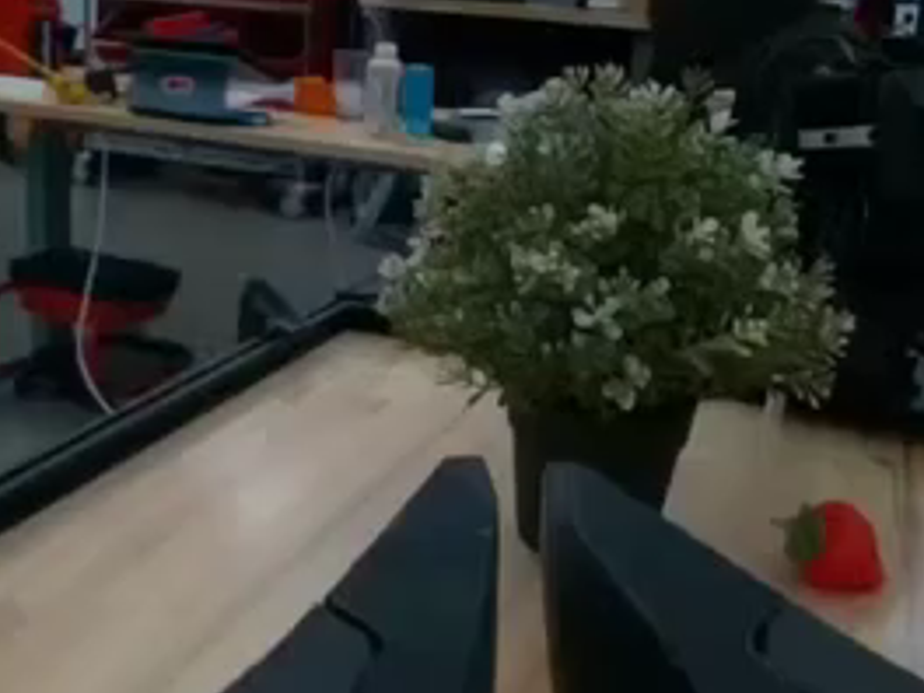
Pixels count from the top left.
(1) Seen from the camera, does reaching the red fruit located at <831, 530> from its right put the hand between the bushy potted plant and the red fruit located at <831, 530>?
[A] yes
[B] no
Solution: B
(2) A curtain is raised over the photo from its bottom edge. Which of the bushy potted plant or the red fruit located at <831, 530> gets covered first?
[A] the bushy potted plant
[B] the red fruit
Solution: B
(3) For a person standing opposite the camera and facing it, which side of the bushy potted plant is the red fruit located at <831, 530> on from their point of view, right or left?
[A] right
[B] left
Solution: B
